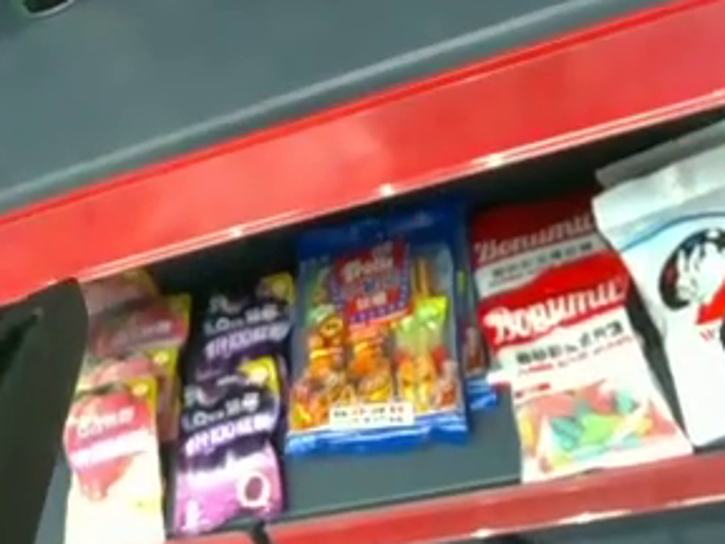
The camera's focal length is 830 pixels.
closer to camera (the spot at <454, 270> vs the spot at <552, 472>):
The spot at <552, 472>.
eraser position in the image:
Not in view.
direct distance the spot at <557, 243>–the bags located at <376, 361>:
18.8 cm.
